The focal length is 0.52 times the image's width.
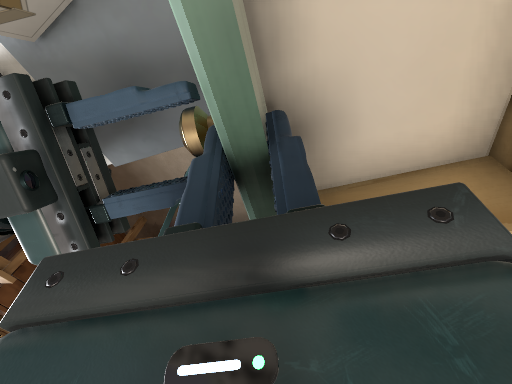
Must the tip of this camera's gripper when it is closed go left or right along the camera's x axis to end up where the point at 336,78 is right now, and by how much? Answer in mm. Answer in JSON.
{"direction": "right", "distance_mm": 58}

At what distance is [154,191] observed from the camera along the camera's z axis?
0.170 metres

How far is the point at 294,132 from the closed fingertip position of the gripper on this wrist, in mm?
73

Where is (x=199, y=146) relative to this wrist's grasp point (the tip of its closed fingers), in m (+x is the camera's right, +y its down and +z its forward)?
(-0.029, 0.006, 0.007)

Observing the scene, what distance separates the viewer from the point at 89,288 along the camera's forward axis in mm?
65

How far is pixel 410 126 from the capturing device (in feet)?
0.702

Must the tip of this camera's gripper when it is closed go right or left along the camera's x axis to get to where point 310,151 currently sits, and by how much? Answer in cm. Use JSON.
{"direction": "right", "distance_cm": 4.8}

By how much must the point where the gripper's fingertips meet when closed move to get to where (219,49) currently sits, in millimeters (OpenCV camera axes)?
(-9, -16, -58)

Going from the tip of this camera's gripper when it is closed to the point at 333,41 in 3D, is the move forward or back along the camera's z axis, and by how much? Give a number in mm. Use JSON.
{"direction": "forward", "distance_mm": 23}

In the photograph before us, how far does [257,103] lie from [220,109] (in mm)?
14

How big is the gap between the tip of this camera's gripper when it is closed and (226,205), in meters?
0.053

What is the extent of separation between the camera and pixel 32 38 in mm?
350

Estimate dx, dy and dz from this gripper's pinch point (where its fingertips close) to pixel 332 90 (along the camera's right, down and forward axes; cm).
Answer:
(5.7, -3.9, 4.3)

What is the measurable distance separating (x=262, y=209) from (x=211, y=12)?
88 millimetres

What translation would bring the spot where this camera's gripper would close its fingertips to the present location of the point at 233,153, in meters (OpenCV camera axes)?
(-0.006, 0.015, -0.031)

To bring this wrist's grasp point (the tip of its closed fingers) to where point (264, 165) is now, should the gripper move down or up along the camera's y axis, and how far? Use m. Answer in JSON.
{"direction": "down", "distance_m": 0.020}

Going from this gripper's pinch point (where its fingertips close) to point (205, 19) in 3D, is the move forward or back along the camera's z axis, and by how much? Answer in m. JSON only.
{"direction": "back", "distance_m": 0.064}

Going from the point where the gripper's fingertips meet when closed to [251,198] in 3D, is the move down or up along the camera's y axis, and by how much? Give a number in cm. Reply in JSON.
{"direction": "down", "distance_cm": 3.5}

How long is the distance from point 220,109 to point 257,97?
18mm

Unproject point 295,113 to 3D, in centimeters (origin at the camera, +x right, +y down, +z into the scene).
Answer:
(2.9, -5.8, 20.2)
